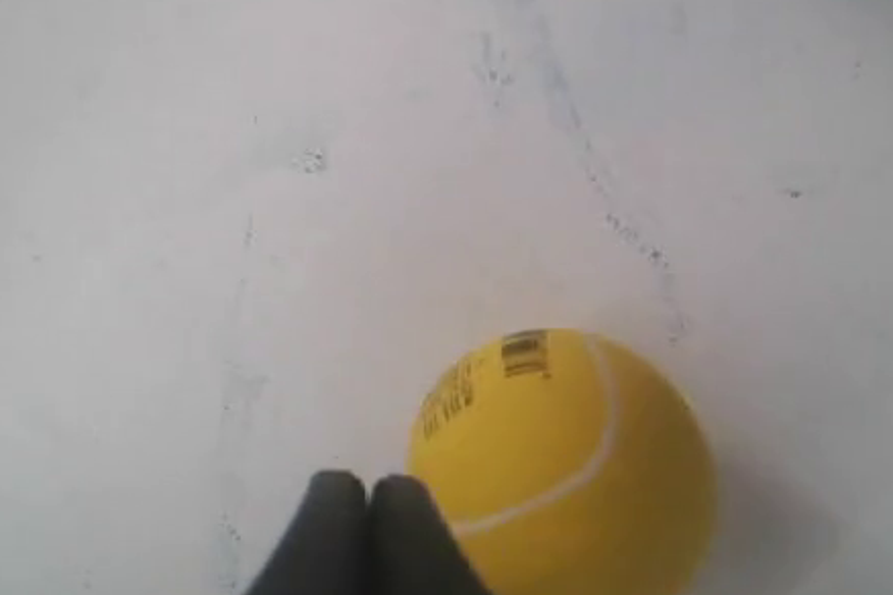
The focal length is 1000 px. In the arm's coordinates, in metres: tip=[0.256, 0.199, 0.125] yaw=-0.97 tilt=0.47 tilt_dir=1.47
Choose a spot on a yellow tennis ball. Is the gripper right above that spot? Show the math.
Yellow tennis ball: pixel (565, 483)
Where the gripper would land: (468, 463)
Offset right in the picture ≈ 0.016 m
Offset up in the picture ≈ -0.001 m
Picture right, in the arm's axes = (cos(yaw), sin(yaw)) = (cos(-0.97), sin(-0.97)) = (0.565, -0.825)
Picture up, in the arm's axes = (-sin(yaw), cos(yaw)) = (0.825, 0.565)
Move = offset right × picture right + offset up × picture up = 0.016 × (0.565, -0.825) + (-0.001) × (0.825, 0.565) = (0.008, -0.014) m
Goal = tip + move = (0.256, 0.199) + (0.008, -0.014) = (0.264, 0.185) m
Length of the move = √(0.008² + (-0.014)²) = 0.016 m
Lined up (within 0.02 m)? 0.016 < 0.02, so yes
